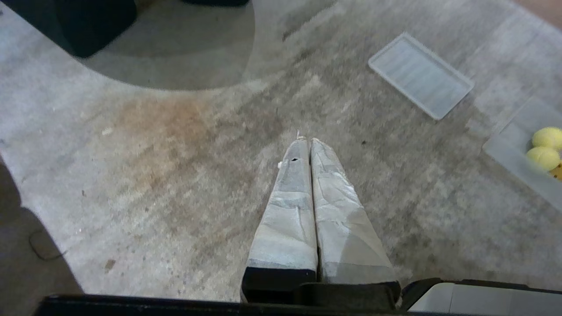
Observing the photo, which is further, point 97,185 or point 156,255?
point 97,185

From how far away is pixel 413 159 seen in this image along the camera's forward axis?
75.2cm

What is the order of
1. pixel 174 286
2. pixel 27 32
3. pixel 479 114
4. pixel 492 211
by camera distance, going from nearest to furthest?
pixel 174 286 → pixel 492 211 → pixel 479 114 → pixel 27 32

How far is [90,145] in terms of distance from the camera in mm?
751

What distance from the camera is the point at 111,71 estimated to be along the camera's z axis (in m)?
0.84

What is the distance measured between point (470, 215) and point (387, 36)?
594mm

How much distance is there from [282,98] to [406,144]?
368 millimetres

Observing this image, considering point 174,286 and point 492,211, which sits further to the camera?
point 492,211

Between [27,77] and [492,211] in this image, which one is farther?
[27,77]

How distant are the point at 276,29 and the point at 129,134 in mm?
551

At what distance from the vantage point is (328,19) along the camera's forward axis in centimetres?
93.2

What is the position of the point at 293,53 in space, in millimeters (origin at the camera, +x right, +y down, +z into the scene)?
(42, -340, 875)

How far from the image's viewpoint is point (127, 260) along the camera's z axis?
64.9 cm

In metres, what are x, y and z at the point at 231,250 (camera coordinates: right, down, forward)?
(-0.112, 0.202, 0.660)

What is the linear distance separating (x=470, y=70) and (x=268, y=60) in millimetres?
627

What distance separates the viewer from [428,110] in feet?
2.65

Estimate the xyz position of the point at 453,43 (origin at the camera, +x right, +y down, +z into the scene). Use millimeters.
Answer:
(562, -390, 907)

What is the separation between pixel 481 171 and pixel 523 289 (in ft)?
1.38

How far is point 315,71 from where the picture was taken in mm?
852

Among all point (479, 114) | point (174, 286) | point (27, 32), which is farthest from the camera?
point (27, 32)

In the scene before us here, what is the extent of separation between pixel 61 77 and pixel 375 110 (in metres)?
0.92

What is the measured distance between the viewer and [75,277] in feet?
2.09

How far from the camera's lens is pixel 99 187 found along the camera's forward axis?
0.71 m
